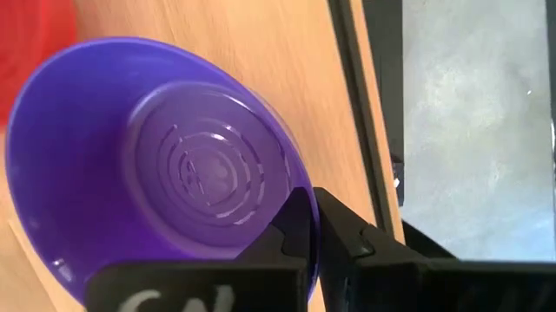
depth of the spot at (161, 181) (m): 0.14
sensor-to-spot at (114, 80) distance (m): 0.11
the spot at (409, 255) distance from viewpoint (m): 0.06
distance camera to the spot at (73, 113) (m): 0.11
